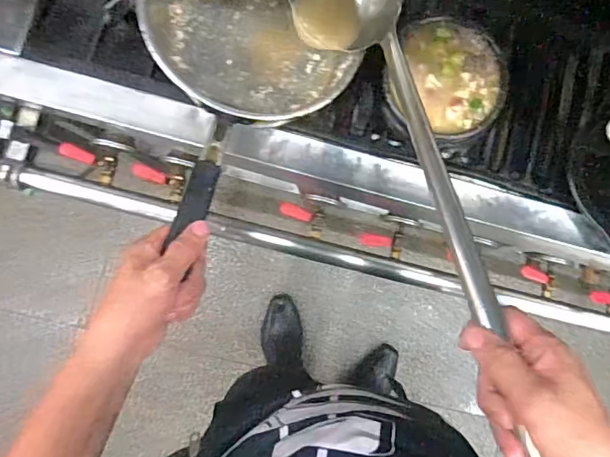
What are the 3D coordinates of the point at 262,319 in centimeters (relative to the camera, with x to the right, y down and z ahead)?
(-11.2, 24.5, 139.2)

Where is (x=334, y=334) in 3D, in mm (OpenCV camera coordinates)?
(83, 293, 1392)

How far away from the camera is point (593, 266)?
0.713 m

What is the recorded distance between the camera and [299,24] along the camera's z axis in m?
0.529

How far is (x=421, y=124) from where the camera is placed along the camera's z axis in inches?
17.23

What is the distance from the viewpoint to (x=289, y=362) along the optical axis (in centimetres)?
136.0

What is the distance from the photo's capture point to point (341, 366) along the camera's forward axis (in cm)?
138.2

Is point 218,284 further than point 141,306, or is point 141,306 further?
point 218,284

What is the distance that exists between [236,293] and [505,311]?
1.082 m

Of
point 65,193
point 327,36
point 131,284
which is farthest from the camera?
point 65,193

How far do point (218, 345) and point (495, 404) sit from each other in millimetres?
1130

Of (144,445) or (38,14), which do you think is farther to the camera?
(144,445)

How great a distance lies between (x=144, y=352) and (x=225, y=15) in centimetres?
41.1

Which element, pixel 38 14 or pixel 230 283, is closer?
pixel 38 14

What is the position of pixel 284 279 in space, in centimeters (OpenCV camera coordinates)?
(-5.2, 13.8, 139.2)

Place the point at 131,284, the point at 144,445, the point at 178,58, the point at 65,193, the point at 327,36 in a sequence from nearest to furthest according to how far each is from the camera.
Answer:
the point at 131,284 → the point at 327,36 → the point at 178,58 → the point at 65,193 → the point at 144,445

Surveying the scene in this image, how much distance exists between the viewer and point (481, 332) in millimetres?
355

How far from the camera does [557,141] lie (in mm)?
642

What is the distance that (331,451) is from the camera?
360mm

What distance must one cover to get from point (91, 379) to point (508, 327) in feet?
1.083

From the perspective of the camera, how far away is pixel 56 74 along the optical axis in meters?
0.665

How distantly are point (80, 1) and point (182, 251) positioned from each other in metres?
0.402

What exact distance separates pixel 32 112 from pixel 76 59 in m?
0.105
